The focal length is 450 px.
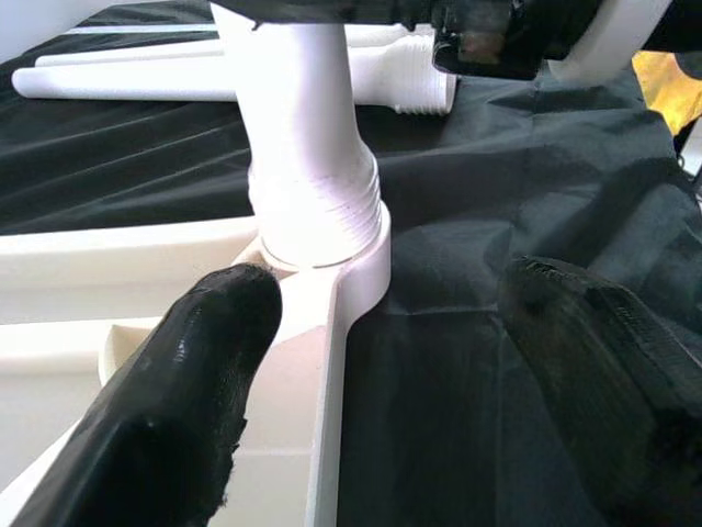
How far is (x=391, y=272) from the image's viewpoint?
230 mm

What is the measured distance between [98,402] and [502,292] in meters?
0.08

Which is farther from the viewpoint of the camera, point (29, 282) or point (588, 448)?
point (29, 282)

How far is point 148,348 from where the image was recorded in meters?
0.07

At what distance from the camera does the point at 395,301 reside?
8.57 inches

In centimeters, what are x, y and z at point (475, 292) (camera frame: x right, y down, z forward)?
(5.9, 1.5, 21.6)

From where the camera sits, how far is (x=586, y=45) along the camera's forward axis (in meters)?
0.09

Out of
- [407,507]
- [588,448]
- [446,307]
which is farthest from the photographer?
[446,307]

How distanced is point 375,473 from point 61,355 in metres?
0.14

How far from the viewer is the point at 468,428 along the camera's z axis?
0.17 metres

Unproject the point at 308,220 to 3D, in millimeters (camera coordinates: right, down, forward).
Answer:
(-17, -16, 171)

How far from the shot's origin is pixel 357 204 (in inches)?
6.83

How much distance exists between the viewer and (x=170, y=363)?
0.06 m

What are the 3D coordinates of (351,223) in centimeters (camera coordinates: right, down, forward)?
(-0.1, -1.5, 17.4)

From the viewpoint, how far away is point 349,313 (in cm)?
20.2

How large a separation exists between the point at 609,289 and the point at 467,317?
0.443 feet

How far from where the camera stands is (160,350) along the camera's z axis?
64 mm

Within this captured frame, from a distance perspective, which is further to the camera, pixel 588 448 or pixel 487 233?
pixel 487 233

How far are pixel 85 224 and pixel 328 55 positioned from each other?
22.9 centimetres

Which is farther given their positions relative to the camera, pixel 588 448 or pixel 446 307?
pixel 446 307

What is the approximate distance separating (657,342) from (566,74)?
0.204 feet

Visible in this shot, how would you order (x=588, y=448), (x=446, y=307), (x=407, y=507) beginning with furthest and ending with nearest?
1. (x=446, y=307)
2. (x=407, y=507)
3. (x=588, y=448)

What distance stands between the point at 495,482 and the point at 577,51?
13.7 centimetres
